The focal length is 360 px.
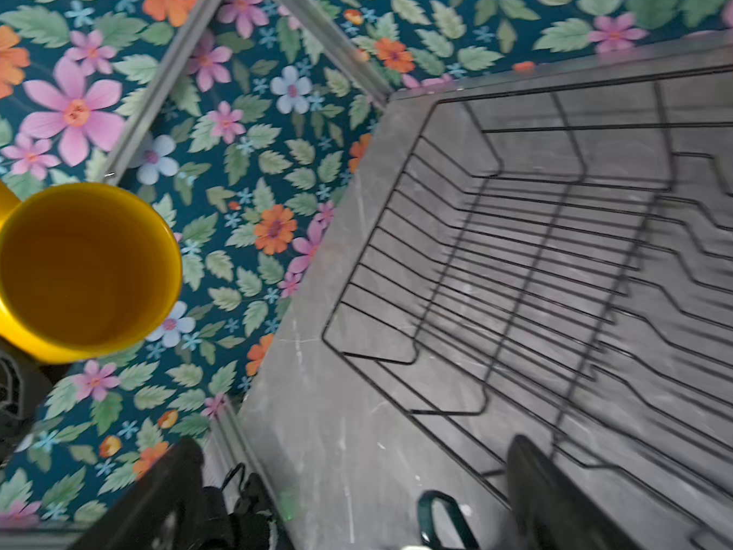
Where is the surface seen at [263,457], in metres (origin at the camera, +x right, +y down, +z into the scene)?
(-0.177, 0.292, 0.643)

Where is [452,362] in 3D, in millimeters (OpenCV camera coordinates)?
(103, 98, 455)

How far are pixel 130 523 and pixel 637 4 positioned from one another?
59.6 cm

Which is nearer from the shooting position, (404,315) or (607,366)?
(607,366)

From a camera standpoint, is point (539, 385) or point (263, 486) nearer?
point (539, 385)

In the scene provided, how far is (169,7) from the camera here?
0.569 metres

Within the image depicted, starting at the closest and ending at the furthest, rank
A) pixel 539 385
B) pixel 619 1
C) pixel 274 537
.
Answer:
pixel 539 385
pixel 619 1
pixel 274 537

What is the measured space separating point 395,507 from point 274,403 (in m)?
0.307

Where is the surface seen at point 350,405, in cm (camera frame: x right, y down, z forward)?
(-2.3, 17.7, 54.7)

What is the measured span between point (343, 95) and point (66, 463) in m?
0.874

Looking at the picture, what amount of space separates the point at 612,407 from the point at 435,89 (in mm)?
586

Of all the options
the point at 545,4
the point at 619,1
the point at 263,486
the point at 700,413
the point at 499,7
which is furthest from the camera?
the point at 263,486

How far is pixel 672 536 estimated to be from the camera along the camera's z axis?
0.958ft

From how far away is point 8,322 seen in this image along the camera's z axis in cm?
15.4

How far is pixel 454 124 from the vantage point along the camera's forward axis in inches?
24.10

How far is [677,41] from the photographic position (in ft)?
1.392

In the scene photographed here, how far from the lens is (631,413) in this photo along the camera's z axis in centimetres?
33.1

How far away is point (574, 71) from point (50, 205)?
0.596 m

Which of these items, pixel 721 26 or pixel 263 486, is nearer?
pixel 721 26

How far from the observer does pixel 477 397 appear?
1.396ft

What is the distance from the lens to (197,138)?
0.652 metres

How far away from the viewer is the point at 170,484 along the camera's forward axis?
3.05 inches

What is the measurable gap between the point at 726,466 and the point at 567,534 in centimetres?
31.4
